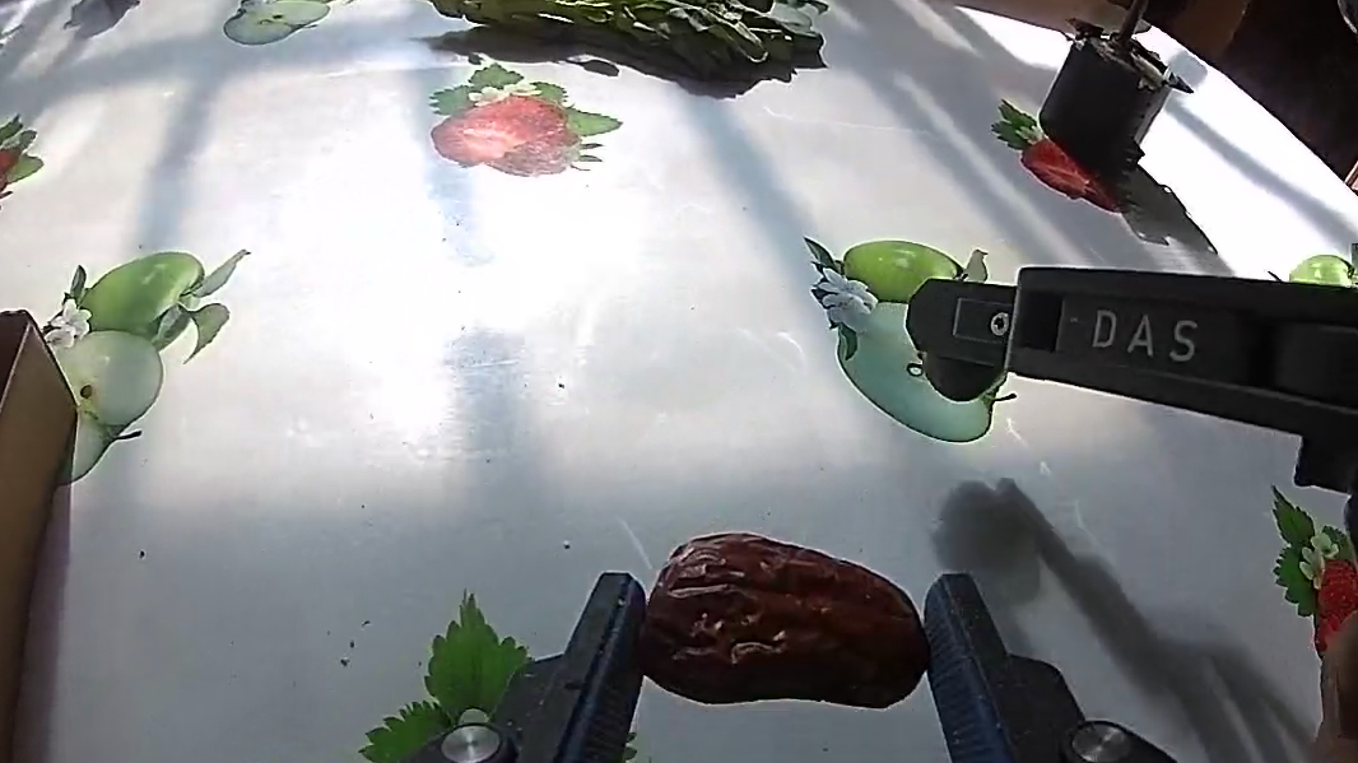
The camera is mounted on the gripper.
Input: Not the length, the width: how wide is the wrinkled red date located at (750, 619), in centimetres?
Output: Best guess: 2.3cm.
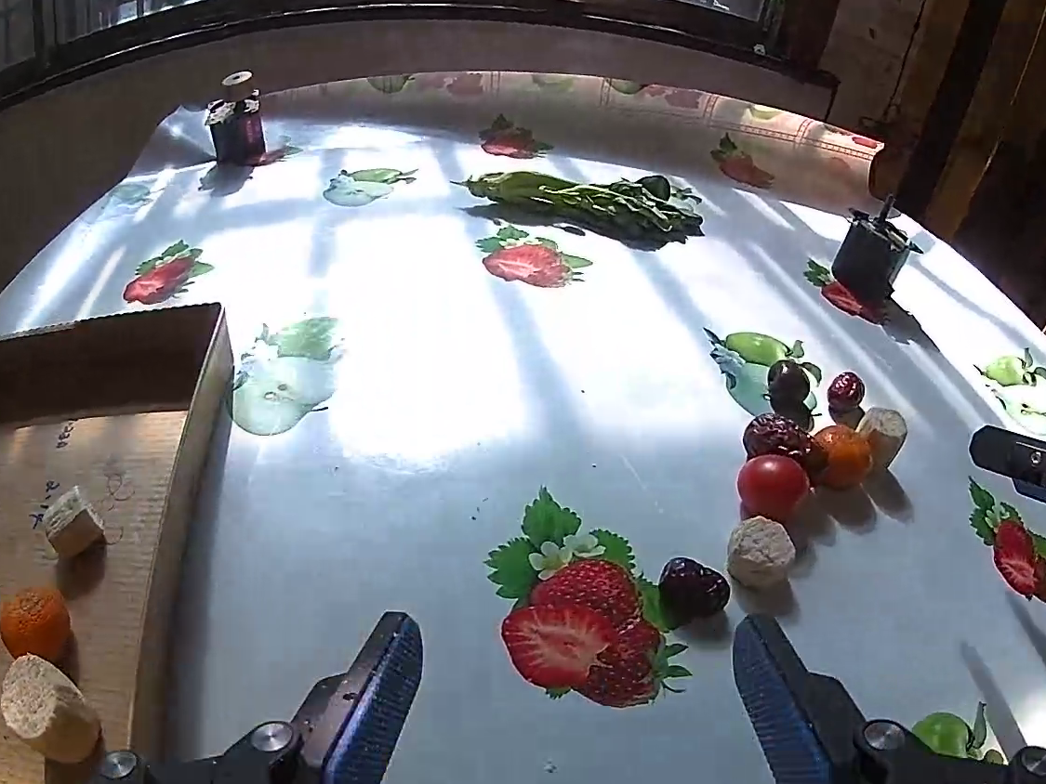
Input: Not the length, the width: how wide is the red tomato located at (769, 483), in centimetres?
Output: Best guess: 3.0cm.
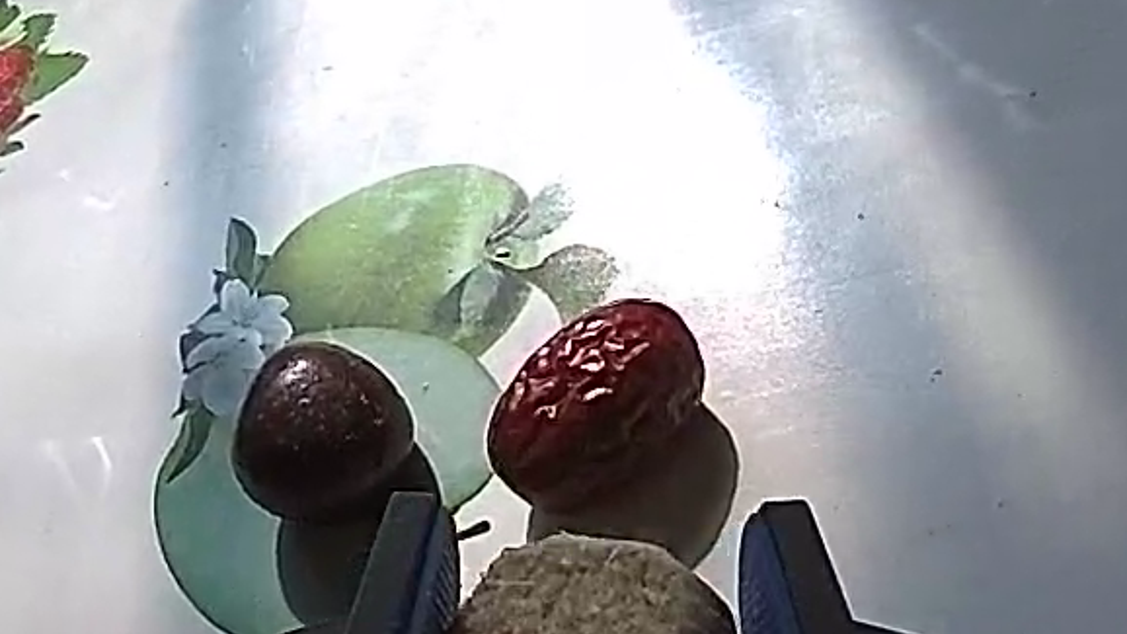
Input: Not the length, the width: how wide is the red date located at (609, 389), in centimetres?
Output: Best guess: 2.0cm.
